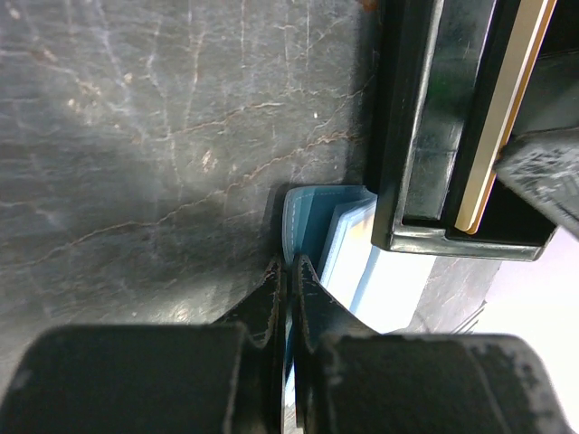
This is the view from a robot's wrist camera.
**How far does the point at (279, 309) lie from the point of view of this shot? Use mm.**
89 mm

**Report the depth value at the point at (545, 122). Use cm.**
14.3 cm

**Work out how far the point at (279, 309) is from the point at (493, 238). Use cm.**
10.9 cm

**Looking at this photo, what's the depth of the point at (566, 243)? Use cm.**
60.2 cm

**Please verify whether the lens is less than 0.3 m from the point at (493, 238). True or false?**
true

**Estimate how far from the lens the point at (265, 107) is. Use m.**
0.114 m

